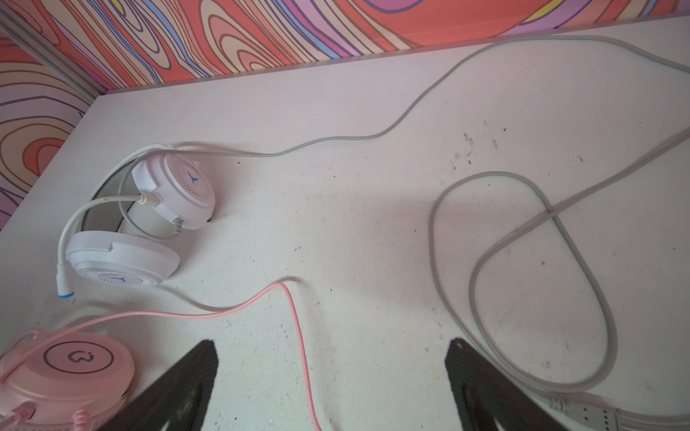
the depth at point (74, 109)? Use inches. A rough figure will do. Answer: Its depth is about 24 inches.
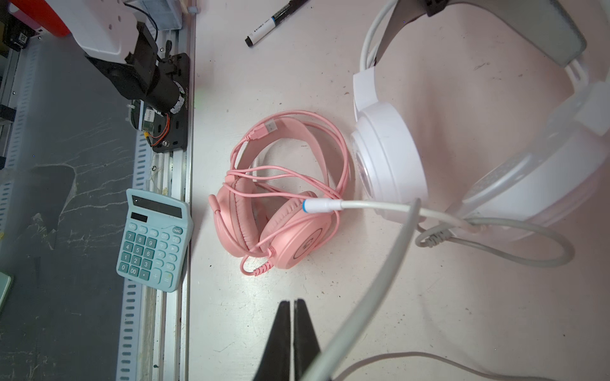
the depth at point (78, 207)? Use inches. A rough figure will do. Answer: Its depth is about 17 inches.
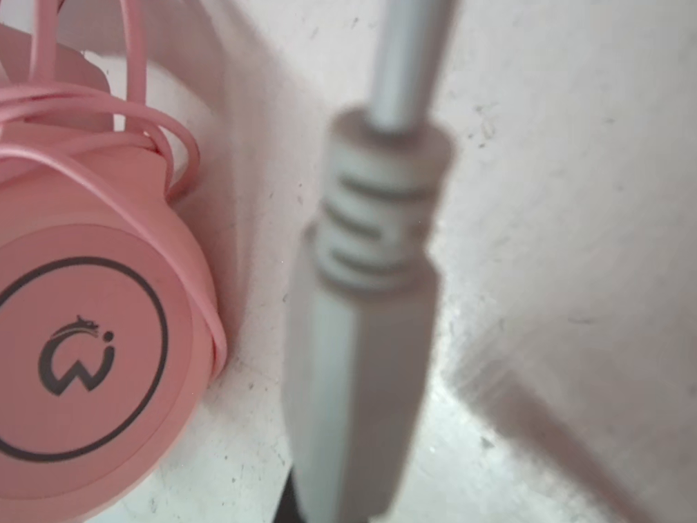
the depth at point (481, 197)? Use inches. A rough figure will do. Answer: Its depth is about 4 inches.
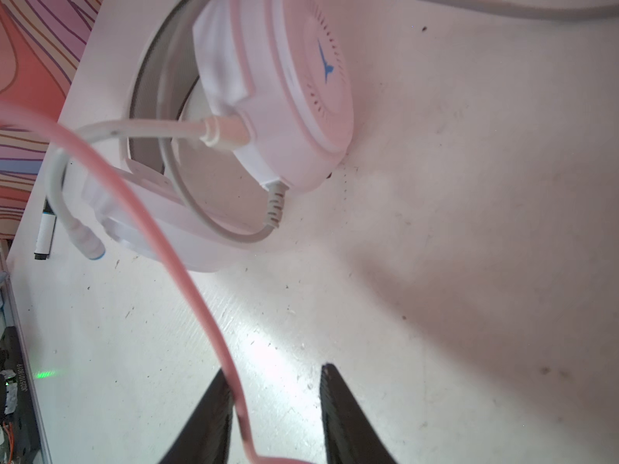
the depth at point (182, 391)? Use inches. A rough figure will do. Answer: Its depth is about 8 inches.
